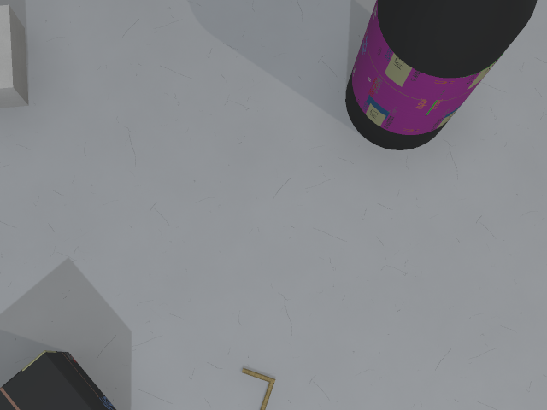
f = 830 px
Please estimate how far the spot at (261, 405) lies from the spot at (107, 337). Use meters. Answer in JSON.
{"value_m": 0.114}
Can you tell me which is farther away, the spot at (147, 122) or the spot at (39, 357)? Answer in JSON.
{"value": "spot at (147, 122)"}
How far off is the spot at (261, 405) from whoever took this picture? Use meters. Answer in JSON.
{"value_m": 0.550}
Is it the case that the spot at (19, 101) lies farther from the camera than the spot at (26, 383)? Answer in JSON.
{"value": true}
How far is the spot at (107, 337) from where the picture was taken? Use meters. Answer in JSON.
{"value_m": 0.558}
